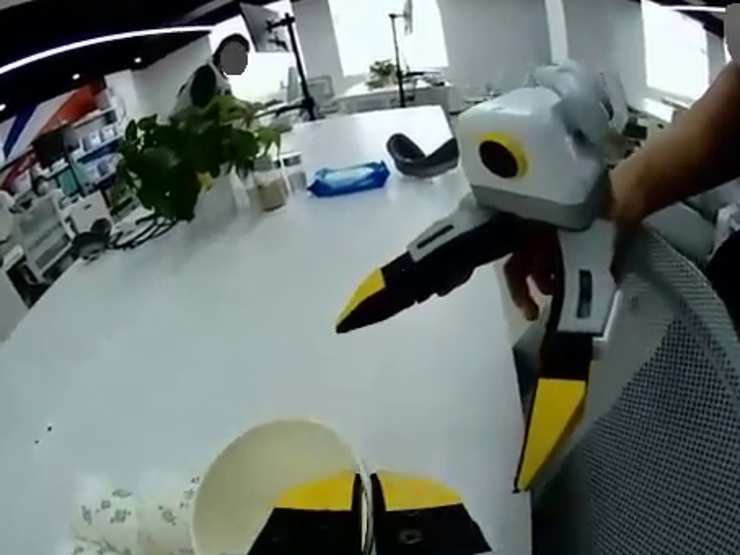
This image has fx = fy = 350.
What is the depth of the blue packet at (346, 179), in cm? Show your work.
Real span ≈ 17.3 cm
Endpoints: (309, 185), (388, 173)
Span in pixels = √((388 − 309)² + (185 − 173)²) = 80 px
Distance from the camera = focal length × real span ÷ span in pixels = 350 × 17.3 ÷ 80 = 75.7 cm
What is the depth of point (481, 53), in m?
3.874
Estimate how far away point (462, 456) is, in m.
0.253
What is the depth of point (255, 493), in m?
0.114
